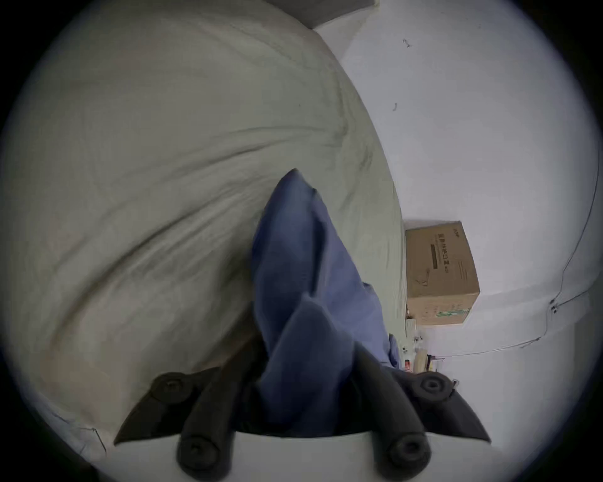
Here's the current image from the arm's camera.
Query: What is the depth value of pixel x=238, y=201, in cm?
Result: I'd say 9 cm.
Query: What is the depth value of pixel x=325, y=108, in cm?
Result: I'd say 23 cm.
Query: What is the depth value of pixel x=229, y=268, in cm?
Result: I'd say 8 cm.
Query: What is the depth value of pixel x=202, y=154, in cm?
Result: I'd say 7 cm.
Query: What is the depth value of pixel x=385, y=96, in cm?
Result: I'd say 66 cm.
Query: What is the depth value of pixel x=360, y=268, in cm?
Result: I'd say 23 cm.
